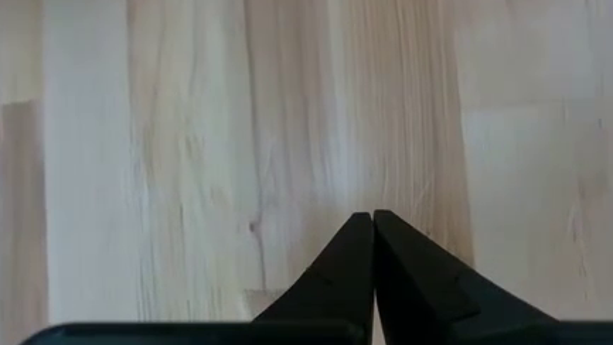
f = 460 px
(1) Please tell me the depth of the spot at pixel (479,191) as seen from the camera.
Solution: About 156 millimeters
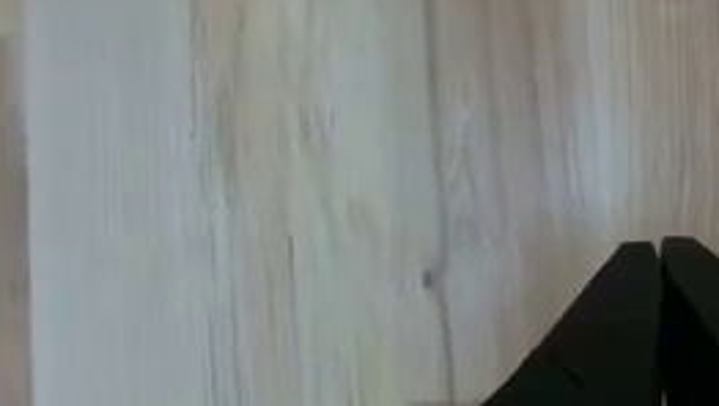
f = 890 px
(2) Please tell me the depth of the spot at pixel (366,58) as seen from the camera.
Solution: About 187 millimeters
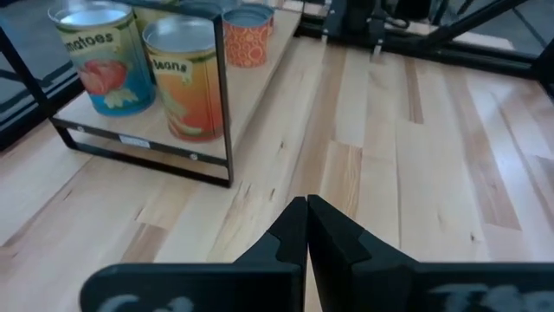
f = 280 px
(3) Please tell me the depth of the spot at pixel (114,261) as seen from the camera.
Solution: About 248 millimeters
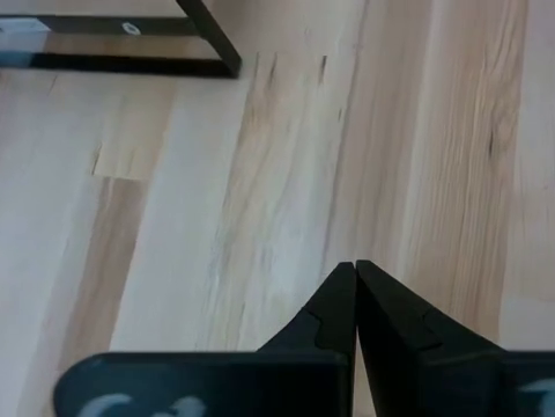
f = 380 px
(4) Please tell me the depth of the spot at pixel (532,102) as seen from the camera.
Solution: About 157 millimeters
